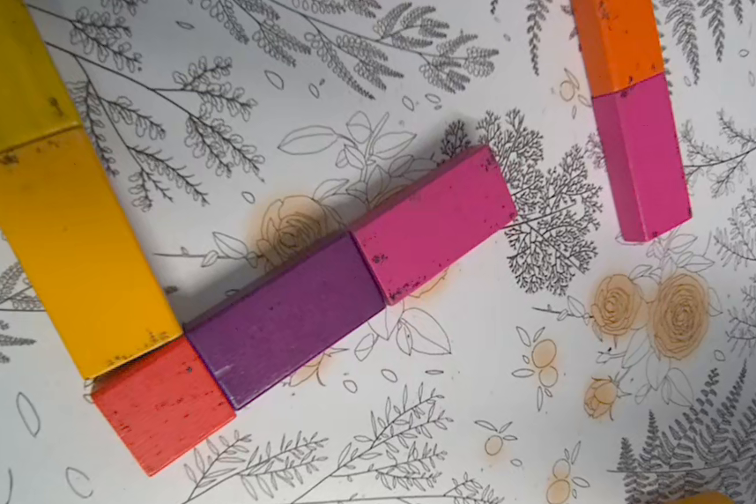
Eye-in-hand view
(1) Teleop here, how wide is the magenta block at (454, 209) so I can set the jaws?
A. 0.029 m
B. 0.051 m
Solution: A. 0.029 m
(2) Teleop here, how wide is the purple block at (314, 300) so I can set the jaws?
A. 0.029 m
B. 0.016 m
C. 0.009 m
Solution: A. 0.029 m
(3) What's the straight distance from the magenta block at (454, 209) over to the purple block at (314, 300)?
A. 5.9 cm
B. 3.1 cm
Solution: A. 5.9 cm
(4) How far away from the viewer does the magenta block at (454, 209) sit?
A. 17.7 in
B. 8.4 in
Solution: B. 8.4 in
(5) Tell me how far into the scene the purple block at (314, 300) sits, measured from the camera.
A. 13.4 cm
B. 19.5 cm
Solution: B. 19.5 cm
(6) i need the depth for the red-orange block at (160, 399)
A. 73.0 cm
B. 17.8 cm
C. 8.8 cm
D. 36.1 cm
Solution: B. 17.8 cm
